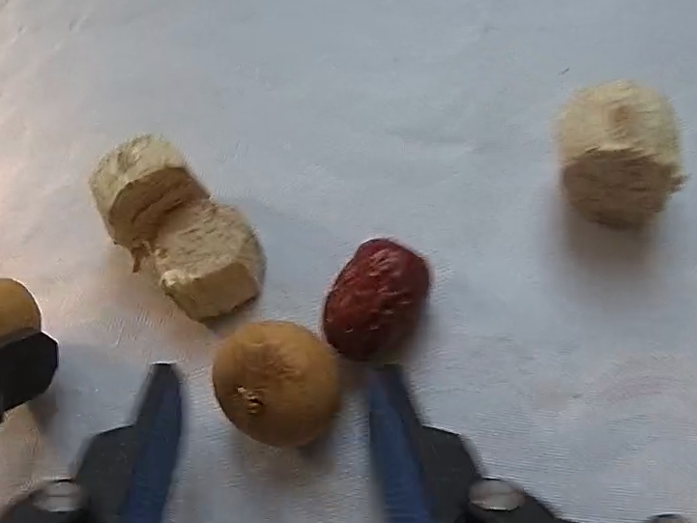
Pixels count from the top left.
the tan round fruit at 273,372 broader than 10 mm Yep.
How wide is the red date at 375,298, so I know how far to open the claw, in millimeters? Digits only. 19
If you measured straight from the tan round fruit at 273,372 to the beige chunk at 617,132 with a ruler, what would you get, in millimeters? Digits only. 87
